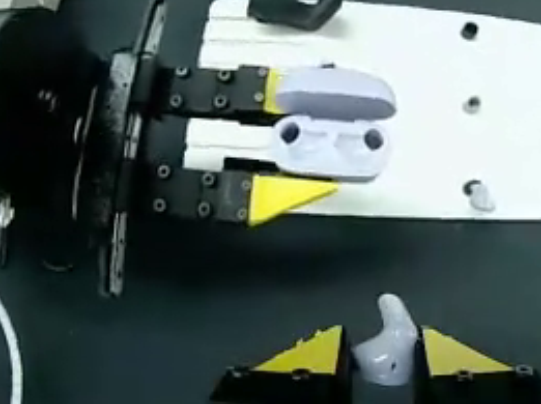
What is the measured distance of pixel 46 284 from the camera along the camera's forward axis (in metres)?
0.324

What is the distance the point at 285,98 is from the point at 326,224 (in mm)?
144

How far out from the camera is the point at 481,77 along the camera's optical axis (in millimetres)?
282

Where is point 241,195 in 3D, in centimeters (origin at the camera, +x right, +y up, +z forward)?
(-1.2, 0.2, 17.6)

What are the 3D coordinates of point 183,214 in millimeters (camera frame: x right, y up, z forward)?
(-37, -5, 182)

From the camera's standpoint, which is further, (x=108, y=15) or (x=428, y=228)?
(x=108, y=15)

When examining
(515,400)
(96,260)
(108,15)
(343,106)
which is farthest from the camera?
(108,15)

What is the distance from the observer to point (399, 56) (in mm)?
292

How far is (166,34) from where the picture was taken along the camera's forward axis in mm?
331

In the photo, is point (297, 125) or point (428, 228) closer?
point (297, 125)

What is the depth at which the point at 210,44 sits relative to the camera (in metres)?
0.315

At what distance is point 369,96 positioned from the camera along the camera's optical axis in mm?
156

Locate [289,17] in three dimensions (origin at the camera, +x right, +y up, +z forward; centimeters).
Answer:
(0.9, 12.8, 28.7)

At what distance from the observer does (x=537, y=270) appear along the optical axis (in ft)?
0.886

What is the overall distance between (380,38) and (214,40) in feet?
0.410

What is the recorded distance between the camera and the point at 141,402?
304 mm

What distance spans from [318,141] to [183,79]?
0.222ft

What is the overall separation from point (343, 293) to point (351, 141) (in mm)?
149

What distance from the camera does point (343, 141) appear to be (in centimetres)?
17.0

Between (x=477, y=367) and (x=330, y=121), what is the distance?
11.4 cm

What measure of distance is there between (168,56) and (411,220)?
0.730 ft

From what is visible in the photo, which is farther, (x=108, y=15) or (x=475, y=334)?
(x=108, y=15)

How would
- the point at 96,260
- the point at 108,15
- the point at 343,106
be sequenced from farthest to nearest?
the point at 108,15 → the point at 96,260 → the point at 343,106
